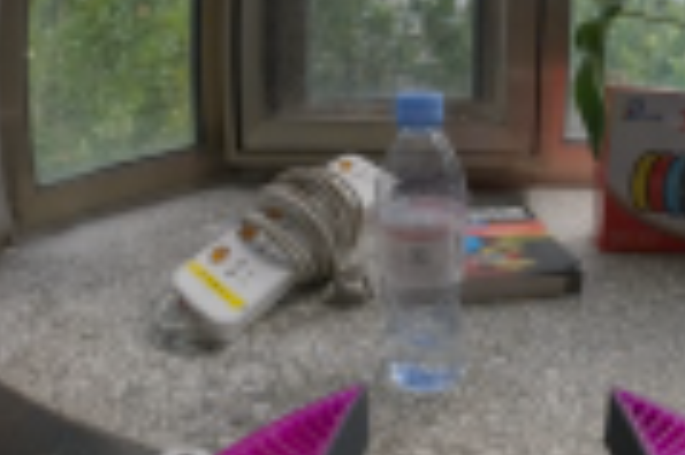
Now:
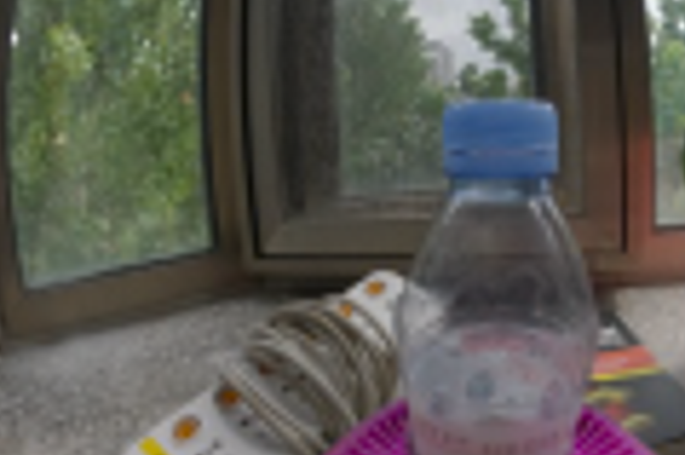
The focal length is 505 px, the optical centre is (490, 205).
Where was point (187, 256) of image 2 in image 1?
[174, 152]
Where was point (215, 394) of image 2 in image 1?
[237, 232]
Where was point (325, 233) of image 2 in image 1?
[296, 131]
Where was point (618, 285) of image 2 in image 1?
[531, 183]
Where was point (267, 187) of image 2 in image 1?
[250, 92]
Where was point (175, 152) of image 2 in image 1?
[170, 63]
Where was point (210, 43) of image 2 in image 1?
out of view
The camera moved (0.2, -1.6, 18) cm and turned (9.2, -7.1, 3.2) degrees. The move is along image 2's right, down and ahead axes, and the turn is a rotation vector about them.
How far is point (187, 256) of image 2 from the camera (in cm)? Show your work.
Match in image 1: (174, 152)
Lens distortion: too large to triangulate
Depth by eye: about 71.5 cm
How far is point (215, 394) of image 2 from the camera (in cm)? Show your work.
Match in image 1: (237, 232)
Lens distortion: too large to triangulate
Depth by eye: about 29.0 cm
